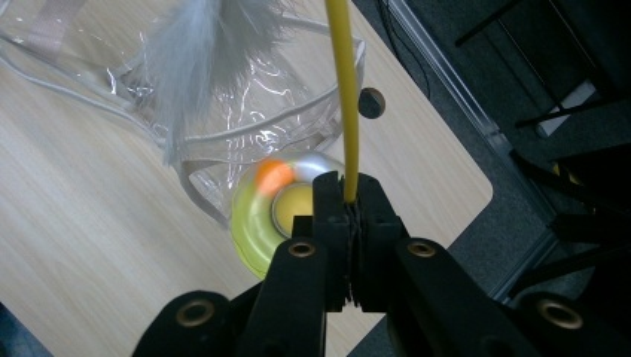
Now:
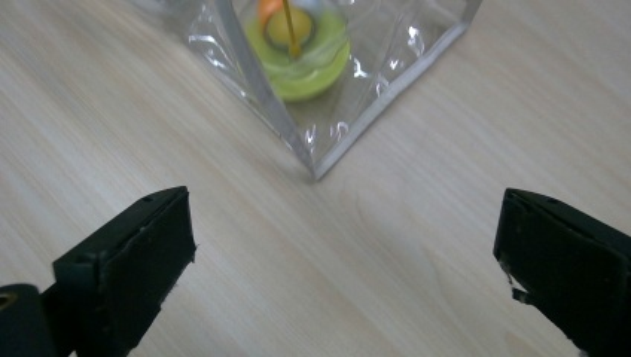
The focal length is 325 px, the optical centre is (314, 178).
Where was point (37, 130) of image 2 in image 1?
[30, 174]
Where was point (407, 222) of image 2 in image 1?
hidden
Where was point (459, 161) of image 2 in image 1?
hidden
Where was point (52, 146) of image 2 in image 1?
[42, 188]
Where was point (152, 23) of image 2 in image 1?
[124, 104]
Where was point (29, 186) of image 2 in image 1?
[22, 216]
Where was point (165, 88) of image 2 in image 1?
[131, 155]
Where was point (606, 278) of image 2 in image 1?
on the gripper
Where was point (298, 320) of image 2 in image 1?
hidden
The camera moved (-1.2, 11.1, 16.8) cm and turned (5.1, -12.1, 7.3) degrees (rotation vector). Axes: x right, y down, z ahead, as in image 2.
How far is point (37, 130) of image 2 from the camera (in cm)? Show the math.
Match in image 1: (30, 174)
Lens distortion: small
Corrected for the turn = (30, 174) rotated by (-5.1, 12.1, -7.3) degrees = (135, 229)
Shift in y = 229 − 130 = 99 px
Pixels from centre = 229 − 178 = 51 px
Depth = (focal length × move down − pixels from centre × move ahead) / shift = (325 × 11.1 − 51 × 16.8) / 99 = (3607.5 − 856.8) / 99 = 2750.7 / 99 = 27.8 cm
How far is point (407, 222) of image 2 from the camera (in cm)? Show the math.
Match in image 1: hidden, so can't triangulate
Depth by eye ≈ 25.9 cm
